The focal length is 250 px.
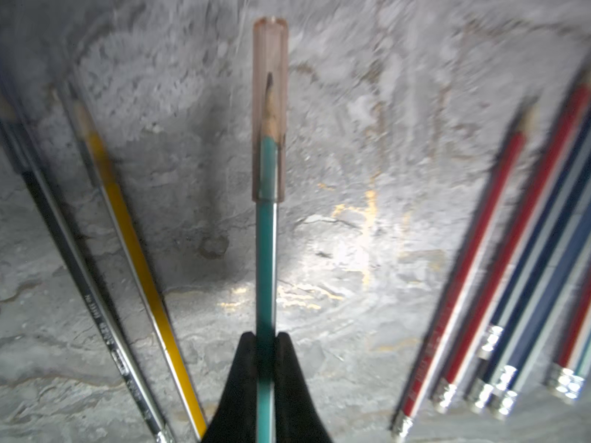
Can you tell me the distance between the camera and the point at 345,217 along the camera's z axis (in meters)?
0.122

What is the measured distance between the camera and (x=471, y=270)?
13.8 cm

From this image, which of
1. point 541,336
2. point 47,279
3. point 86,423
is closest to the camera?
point 47,279

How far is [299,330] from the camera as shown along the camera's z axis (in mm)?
134

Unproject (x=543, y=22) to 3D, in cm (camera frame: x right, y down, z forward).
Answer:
(10.6, -8.0, 11.5)

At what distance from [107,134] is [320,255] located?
107mm

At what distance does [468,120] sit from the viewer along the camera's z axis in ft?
0.396

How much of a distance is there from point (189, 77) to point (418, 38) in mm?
97

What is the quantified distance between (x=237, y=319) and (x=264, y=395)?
0.134ft

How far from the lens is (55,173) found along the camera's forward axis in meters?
0.093

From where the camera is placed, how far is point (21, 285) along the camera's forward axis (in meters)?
0.103

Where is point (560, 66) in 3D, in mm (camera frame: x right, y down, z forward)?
(118, -65, 122)

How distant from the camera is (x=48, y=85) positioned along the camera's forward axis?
8.5cm

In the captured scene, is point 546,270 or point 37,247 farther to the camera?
point 546,270

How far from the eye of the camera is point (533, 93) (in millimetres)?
123

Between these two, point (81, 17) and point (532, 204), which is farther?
point (532, 204)

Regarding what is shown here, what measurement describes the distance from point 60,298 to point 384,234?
0.159m

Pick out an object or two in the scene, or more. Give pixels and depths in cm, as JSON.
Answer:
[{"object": "green pencil", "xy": [266, 249], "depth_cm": 8.2}]
